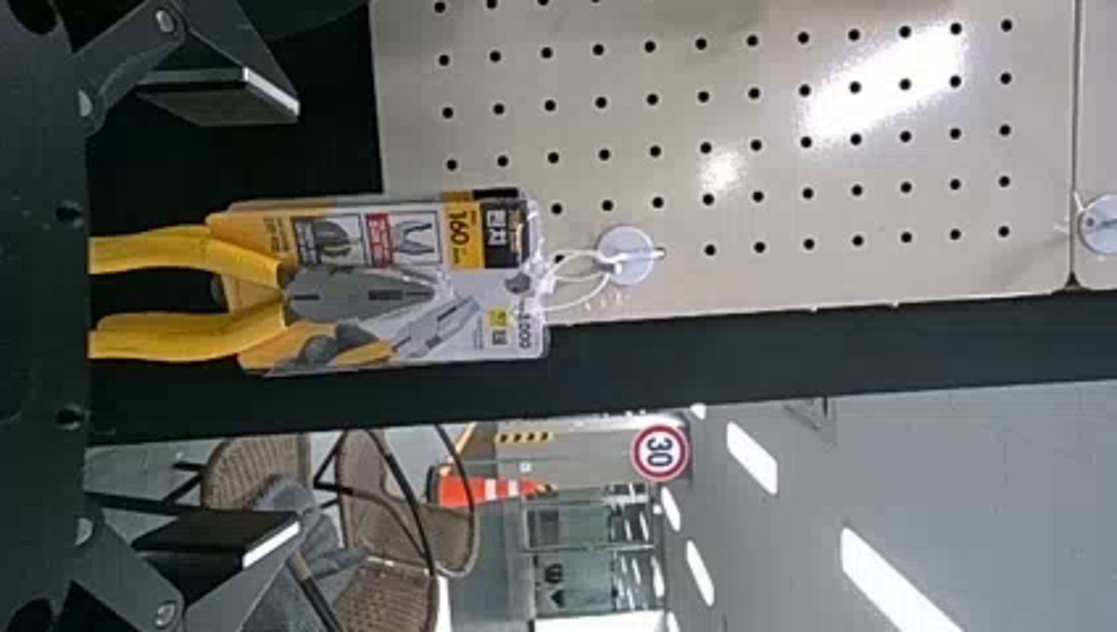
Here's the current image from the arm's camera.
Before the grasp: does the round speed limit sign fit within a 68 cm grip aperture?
Yes.
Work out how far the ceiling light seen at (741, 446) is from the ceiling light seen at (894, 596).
184.0 cm.
